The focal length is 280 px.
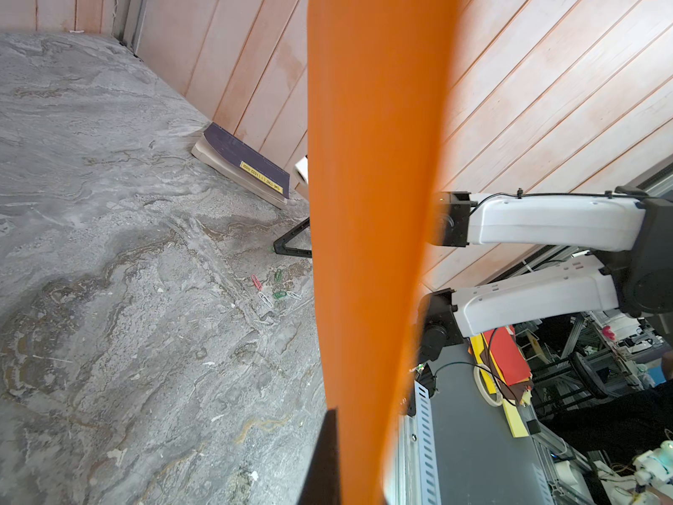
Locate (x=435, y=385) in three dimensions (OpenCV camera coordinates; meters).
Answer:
(0.195, 0.244, 0.545)

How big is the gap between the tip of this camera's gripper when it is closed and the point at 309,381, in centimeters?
30.8

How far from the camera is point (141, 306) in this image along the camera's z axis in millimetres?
306

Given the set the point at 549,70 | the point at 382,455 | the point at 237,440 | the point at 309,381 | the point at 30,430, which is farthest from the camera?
the point at 549,70

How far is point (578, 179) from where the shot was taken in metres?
0.611

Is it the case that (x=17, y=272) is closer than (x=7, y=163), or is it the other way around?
(x=17, y=272)

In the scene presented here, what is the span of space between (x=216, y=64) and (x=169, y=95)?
128mm

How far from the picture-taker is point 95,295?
28.6 centimetres

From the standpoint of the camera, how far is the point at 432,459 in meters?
0.432

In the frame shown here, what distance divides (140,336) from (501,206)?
440 mm

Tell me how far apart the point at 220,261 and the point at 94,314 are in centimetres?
15.1

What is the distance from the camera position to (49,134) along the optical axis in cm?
35.6

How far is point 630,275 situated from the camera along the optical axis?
0.332 metres

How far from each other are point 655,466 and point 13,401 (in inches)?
46.94

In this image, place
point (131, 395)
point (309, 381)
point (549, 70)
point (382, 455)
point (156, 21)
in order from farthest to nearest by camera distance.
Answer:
point (156, 21) > point (549, 70) > point (309, 381) > point (131, 395) > point (382, 455)

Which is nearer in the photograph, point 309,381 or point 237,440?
point 237,440

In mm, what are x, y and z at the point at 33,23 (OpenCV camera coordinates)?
(-458, -324, 442)

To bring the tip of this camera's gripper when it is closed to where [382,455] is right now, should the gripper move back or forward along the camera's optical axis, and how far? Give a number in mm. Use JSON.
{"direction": "back", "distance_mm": 32}

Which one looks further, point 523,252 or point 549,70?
point 523,252

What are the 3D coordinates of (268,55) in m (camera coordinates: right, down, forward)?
(-0.137, -0.375, 0.589)

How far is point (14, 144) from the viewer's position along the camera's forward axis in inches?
12.68

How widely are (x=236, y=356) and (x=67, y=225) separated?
22.2 cm

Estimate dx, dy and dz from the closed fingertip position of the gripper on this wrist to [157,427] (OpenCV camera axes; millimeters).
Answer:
(-163, 96, 161)

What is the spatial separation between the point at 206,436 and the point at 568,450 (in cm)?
88.8

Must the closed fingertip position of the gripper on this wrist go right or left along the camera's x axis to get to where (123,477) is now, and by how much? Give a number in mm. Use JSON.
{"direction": "left", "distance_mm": 171}

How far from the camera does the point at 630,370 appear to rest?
2.146 meters

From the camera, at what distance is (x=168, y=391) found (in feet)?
0.907
